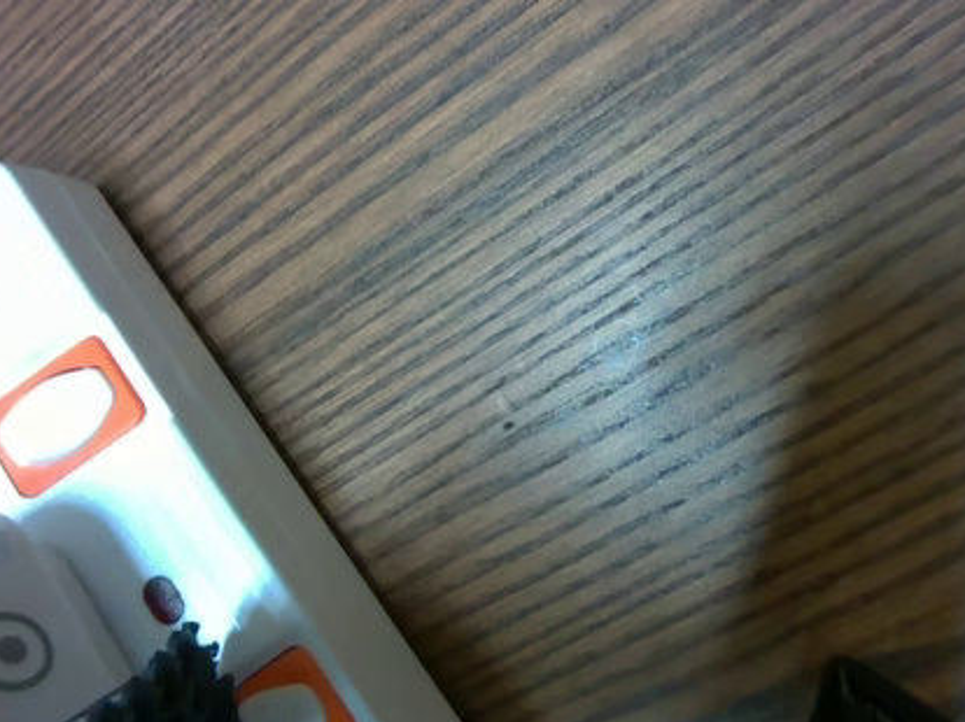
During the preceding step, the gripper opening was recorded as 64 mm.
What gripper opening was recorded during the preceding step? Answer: The recorded gripper opening was 64 mm.
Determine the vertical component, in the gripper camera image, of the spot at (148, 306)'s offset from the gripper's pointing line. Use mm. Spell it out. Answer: up by thirty-eight millimetres
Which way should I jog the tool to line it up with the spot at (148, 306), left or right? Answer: left
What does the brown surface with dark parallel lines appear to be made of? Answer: Wood or wood-effect material
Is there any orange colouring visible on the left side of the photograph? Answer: Yes, there is.
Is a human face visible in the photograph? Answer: No, it is not.
